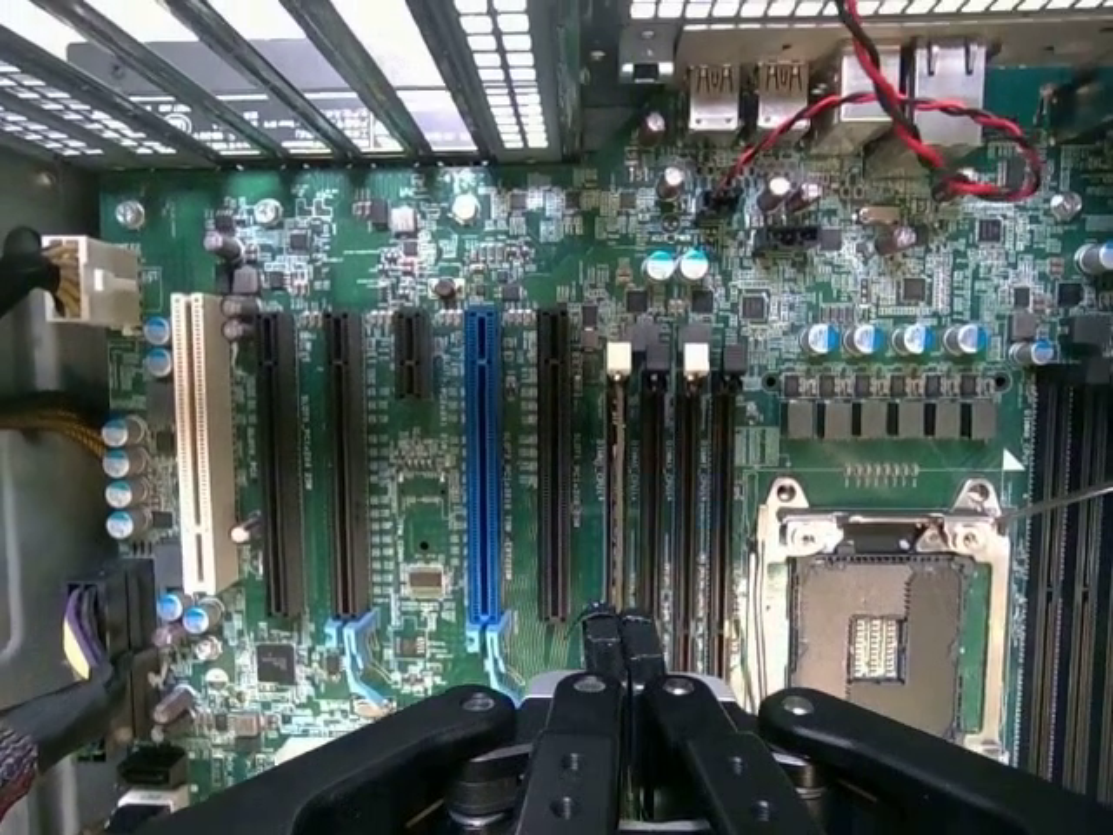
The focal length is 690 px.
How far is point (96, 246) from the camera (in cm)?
18.3
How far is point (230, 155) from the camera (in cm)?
19.1
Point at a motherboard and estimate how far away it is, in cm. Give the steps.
Location: (454, 409)
Opposite edges: (112, 476), (1031, 432)
Apparent size = √((1031 - 112)² + (476 - 432)²) = 920 px
Physical size ≈ 26.8 cm
Distance from the camera = focal length × physical size / apparent size = 690 × 26.8 / 920 = 20.1 cm
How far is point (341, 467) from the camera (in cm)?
20.0
